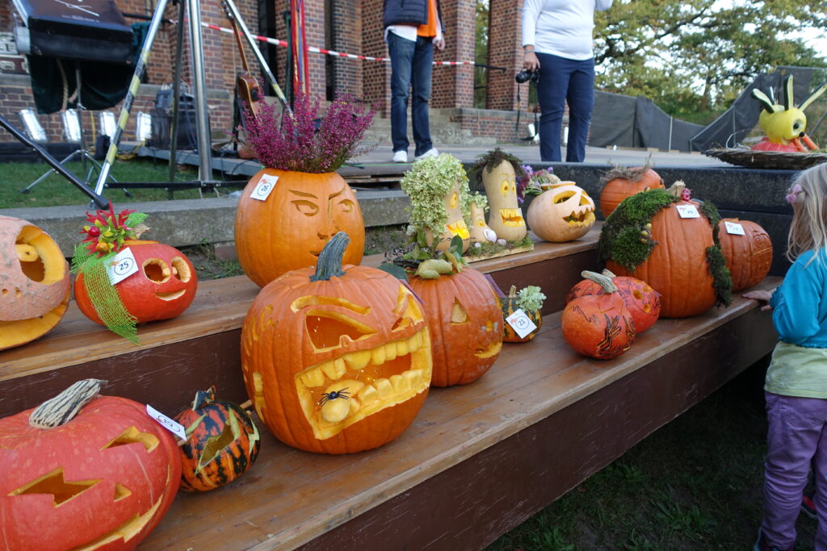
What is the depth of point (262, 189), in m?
1.748
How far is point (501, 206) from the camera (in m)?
2.557
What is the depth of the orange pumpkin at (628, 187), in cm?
302.1
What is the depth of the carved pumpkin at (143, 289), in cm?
146.1
